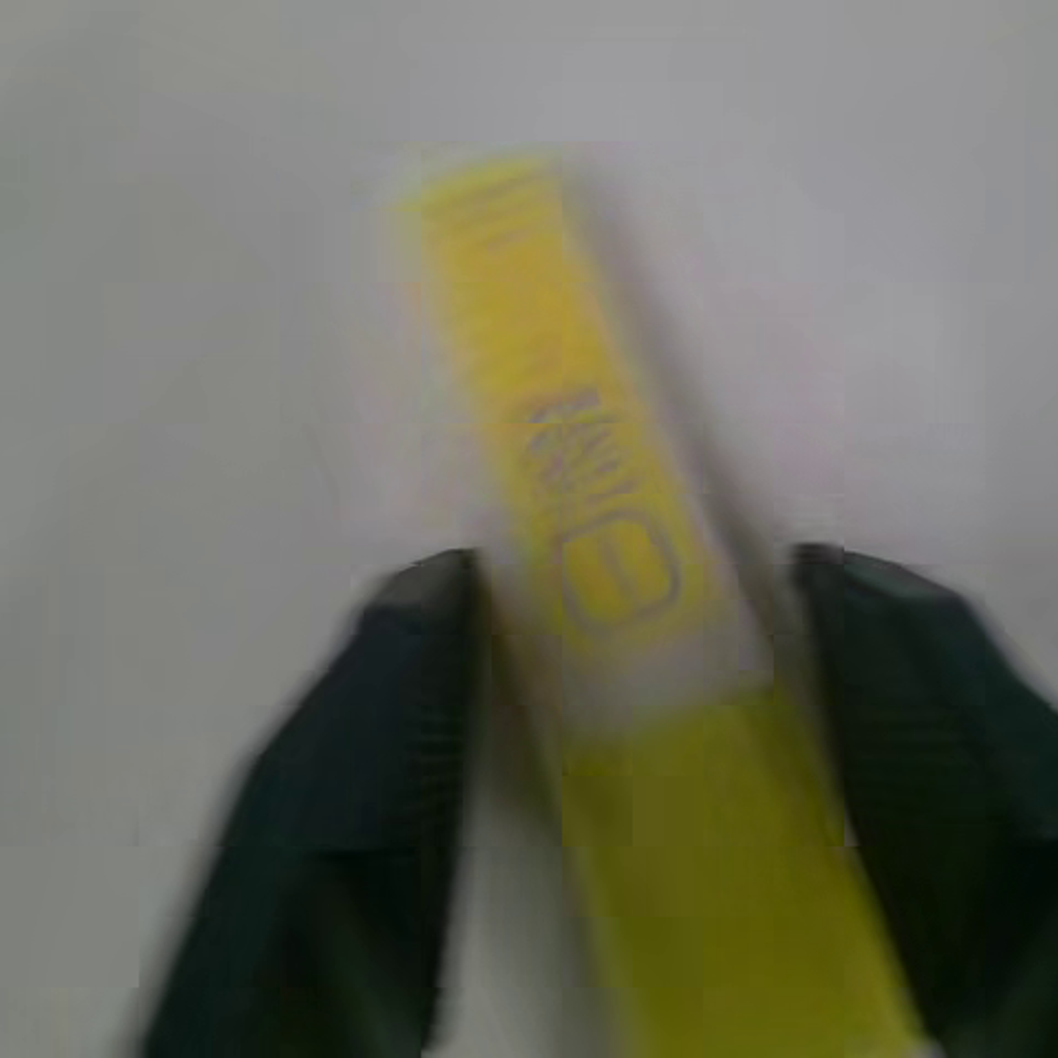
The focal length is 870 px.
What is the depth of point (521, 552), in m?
0.097
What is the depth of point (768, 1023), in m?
0.076
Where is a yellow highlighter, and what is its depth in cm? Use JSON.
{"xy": [735, 924], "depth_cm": 7.9}
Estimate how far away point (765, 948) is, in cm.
7.8
